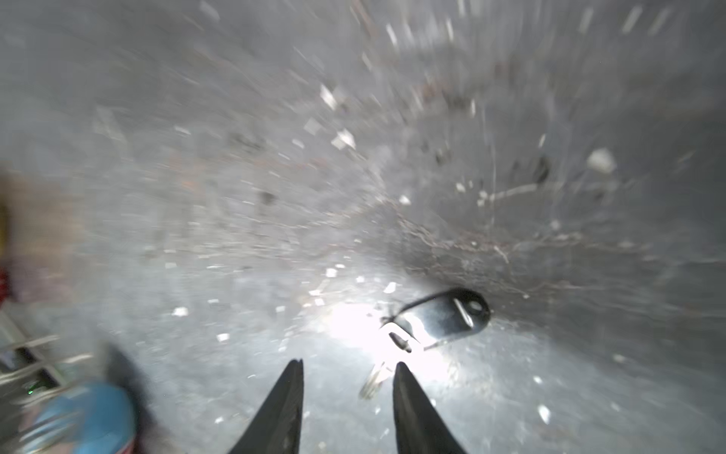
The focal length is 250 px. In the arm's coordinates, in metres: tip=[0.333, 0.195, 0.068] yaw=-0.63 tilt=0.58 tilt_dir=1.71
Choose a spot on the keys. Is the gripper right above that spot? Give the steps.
Keys: pixel (444, 318)
Where the gripper would land: (384, 317)
Offset right in the image ≈ 0.032 m
Offset up in the image ≈ 0.004 m
Image right, in the arm's axes = (cos(yaw), sin(yaw)) = (cos(-0.63), sin(-0.63)) = (0.808, -0.589)
Image up, in the arm's axes = (-sin(yaw), cos(yaw)) = (0.589, 0.808)
Move = offset right × image right + offset up × image up = 0.032 × (0.808, -0.589) + 0.004 × (0.589, 0.808) = (0.028, -0.016) m
Target = tip + move = (0.333, 0.195) + (0.028, -0.016) = (0.361, 0.179) m
Length of the move = √(0.028² + (-0.016)²) = 0.032 m
Lined up (within 0.02 m)? 0.032 ≥ 0.02, so no
